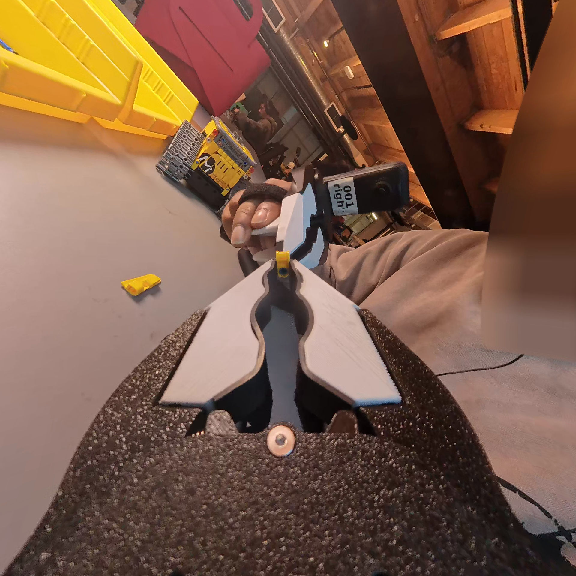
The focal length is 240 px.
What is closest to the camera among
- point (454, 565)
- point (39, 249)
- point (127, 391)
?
point (454, 565)

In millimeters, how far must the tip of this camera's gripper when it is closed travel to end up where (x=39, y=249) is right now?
167

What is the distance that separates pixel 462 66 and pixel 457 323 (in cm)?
462.7

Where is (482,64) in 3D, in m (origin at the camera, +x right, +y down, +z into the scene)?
(2.403, -2.766, 2.989)

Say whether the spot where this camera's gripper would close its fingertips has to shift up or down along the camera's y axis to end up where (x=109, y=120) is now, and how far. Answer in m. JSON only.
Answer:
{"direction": "up", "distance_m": 0.194}

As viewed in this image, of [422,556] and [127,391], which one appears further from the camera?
[127,391]

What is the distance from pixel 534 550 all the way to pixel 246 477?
252 mm

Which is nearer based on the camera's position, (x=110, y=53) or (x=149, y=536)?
(x=149, y=536)

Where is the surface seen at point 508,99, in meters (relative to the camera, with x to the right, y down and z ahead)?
(2.723, -2.330, 2.991)

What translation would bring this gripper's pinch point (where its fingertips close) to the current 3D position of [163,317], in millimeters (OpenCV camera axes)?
(-106, 40, 53)

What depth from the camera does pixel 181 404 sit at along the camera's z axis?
63mm

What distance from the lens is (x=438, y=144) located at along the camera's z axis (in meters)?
3.73

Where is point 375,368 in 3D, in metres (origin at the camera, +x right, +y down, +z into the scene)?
(0.026, 0.024, 0.073)

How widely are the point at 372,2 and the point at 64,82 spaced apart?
4.27 meters

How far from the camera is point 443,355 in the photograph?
0.833ft

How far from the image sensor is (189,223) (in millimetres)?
353

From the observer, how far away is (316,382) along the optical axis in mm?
69

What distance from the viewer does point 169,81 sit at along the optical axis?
1.513 ft

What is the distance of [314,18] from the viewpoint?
4643 mm

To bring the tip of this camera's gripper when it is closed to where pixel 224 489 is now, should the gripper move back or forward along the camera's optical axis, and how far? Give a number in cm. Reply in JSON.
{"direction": "back", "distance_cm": 10.8}

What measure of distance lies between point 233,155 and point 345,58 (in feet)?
20.79

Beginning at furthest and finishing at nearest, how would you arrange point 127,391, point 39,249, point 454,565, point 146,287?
point 146,287
point 39,249
point 127,391
point 454,565

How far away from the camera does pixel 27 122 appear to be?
22.9 centimetres

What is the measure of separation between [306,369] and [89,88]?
36.2 cm

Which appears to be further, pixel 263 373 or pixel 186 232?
pixel 186 232

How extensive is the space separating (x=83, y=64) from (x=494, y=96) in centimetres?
463.2

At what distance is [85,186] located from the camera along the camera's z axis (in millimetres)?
235
